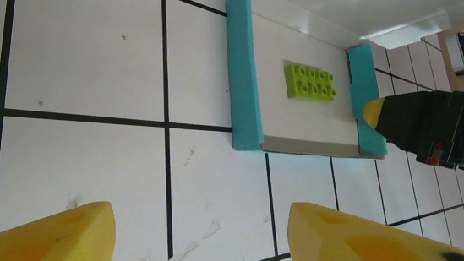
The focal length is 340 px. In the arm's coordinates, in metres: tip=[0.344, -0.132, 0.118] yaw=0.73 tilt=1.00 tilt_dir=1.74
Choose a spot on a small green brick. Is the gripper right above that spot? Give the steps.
Small green brick: pixel (308, 84)
Where the gripper would land: (65, 213)
Error right in the image ≈ 0.214 m
Error up in the image ≈ 0.120 m
Image right, in the arm's axes = (cos(yaw), sin(yaw)) = (cos(0.73), sin(0.73)) = (0.745, 0.667)
Image up, in the arm's axes = (-sin(yaw), cos(yaw)) = (-0.667, 0.745)
Move = error right * image right + error up * image up = 0.214 * (0.745, 0.667) + 0.120 * (-0.667, 0.745) = (0.079, 0.232) m
Target = tip + move = (0.344, -0.132) + (0.079, 0.232) = (0.423, 0.100) m
Length of the move = sqrt(0.079^2 + 0.232^2) = 0.245 m
Lined up (within 0.02 m)? 0.245 >= 0.02, so no
